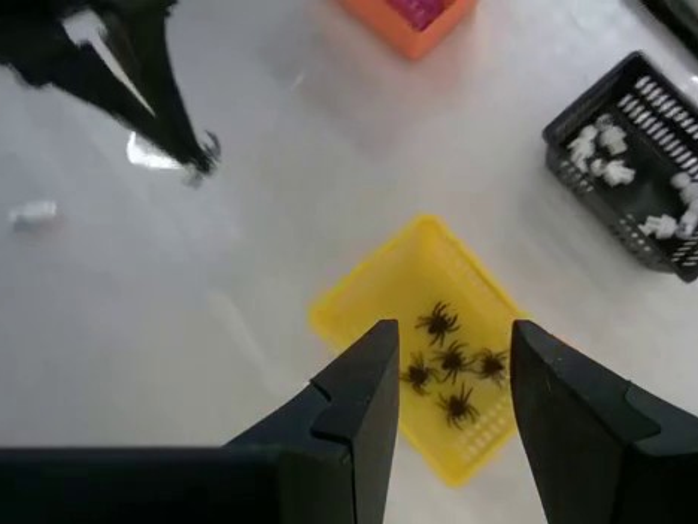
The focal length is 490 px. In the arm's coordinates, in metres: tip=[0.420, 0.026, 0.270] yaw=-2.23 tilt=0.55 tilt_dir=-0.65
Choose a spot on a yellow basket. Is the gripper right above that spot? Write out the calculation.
Yellow basket: pixel (436, 359)
Spot straight below the gripper: (434, 360)
Offset right in the image ≈ 0.001 m
Offset up in the image ≈ 0.000 m
Image right, in the arm's axes = (cos(yaw), sin(yaw)) = (cos(-2.23), sin(-2.23)) = (-0.612, -0.790)
Image up, in the arm's axes = (-sin(yaw), cos(yaw)) = (0.790, -0.612)
Move = offset right × image right + offset up × image up = 0.001 × (-0.612, -0.790) + 0.000 × (0.790, -0.612) = (-0.001, -0.001) m
Target = tip + move = (0.420, 0.026) + (-0.001, -0.001) = (0.419, 0.025) m
Distance to move = √((-0.001)² + (-0.001)²) = 0.001 m
Lined up (within 0.02 m)? 0.001 < 0.02, so yes
